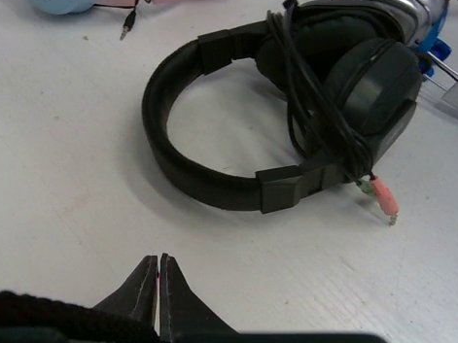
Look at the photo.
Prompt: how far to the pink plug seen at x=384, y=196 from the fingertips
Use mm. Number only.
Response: 159

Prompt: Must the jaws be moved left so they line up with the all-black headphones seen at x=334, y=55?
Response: no

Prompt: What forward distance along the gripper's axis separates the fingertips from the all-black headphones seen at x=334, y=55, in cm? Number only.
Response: 15.8

